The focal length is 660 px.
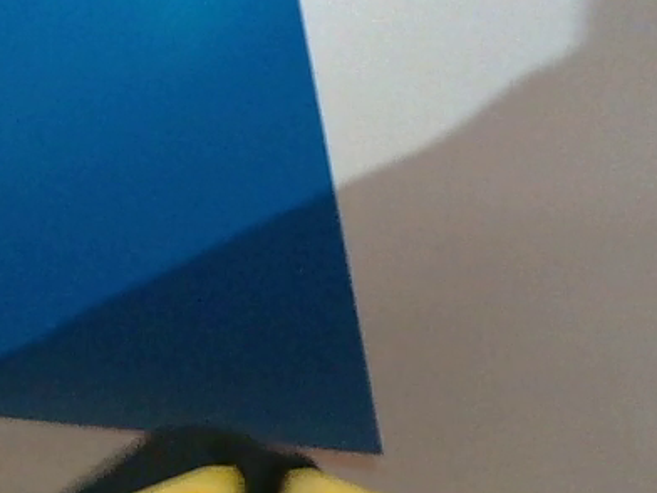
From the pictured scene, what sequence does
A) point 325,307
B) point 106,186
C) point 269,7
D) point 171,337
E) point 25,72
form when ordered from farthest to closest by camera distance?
point 171,337 → point 325,307 → point 106,186 → point 25,72 → point 269,7

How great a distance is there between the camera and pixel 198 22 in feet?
0.595

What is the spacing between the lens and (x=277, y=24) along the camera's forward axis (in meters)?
0.179

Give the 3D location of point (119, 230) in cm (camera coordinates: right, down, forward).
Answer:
(-7.9, -0.6, 24.3)

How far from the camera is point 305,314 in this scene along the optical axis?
258mm

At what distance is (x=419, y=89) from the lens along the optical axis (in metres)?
0.186

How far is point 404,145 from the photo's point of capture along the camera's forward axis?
19.9cm

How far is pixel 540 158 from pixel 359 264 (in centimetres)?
7.0

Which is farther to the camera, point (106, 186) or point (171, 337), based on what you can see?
point (171, 337)

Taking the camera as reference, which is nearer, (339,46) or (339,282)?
(339,46)

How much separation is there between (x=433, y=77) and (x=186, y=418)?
0.220m

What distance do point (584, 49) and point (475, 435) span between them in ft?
0.584

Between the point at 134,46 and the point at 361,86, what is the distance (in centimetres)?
6.7

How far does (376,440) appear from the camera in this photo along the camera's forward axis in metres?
0.309

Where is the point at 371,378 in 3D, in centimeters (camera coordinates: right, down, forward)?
(1.7, 5.5, 27.8)

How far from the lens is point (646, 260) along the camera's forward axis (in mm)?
215

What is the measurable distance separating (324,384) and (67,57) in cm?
16.9

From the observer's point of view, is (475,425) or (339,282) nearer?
(339,282)

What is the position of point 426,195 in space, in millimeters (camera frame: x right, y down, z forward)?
(30, -16, 210)

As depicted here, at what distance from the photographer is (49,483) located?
0.415 metres

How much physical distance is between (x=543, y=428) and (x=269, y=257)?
0.138m

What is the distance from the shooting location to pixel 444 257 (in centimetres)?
22.6

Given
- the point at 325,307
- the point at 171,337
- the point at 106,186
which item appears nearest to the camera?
the point at 106,186
